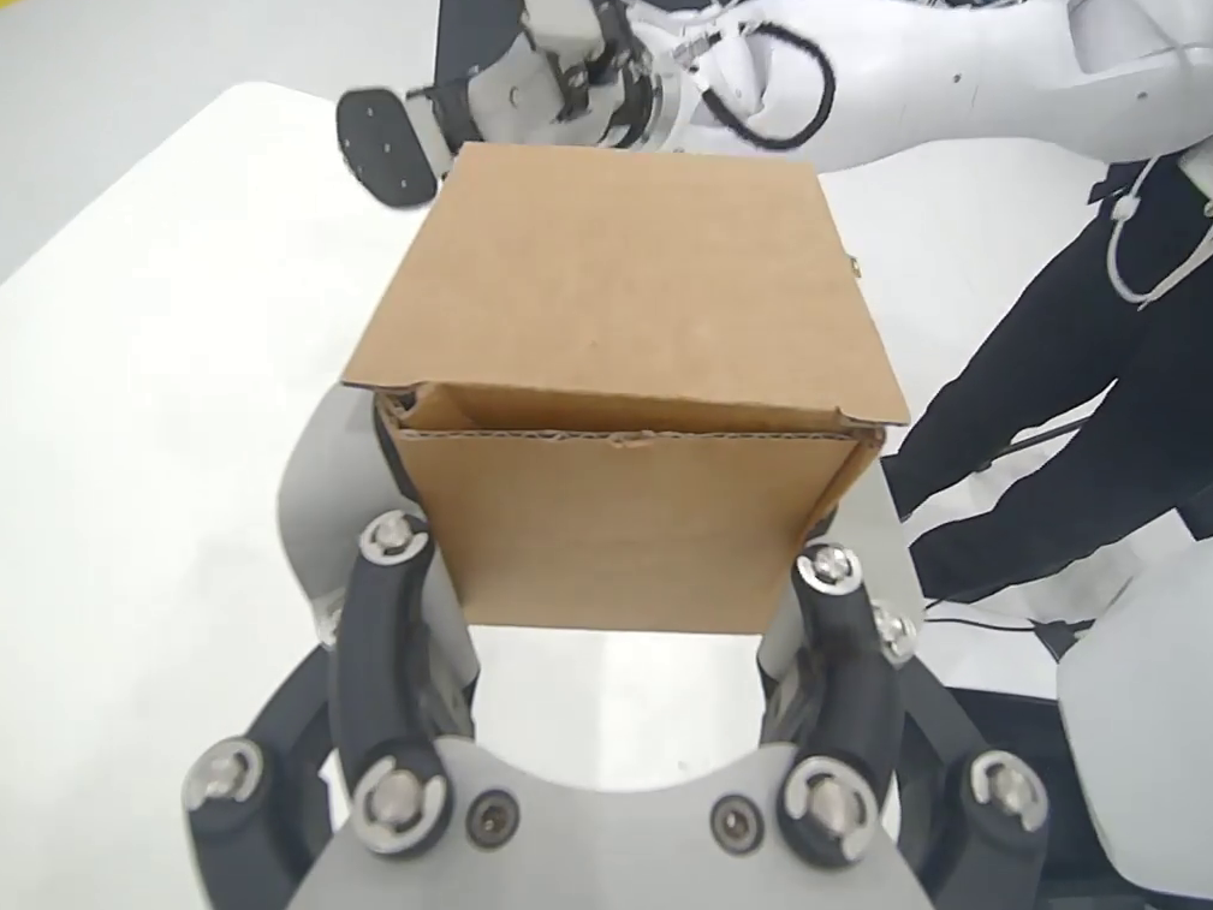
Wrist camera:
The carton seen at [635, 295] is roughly 8.6 centimetres across.
